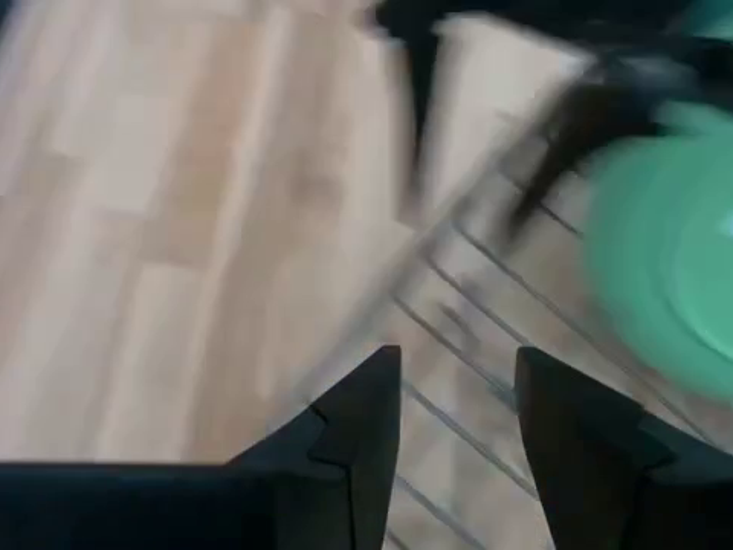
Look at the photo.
Give me the depth of the spot at pixel (132, 292). (in inches)
13.4 inches
distance from camera to the spot at pixel (295, 182) (inches)?
14.9 inches
Is it the spot at pixel (0, 231) or the spot at pixel (374, 58) that's farther from the camera?
the spot at pixel (374, 58)
If I drew a straight line from the spot at pixel (410, 40) to the spot at pixel (132, 292), how long would it be (inches)?
10.5 inches
How far away does the spot at pixel (445, 35) sit from the point where this was shot (inches)?
5.9 inches
Which of the spot at pixel (406, 310) and the spot at pixel (410, 40) is at the greater distance from the camera?
the spot at pixel (406, 310)
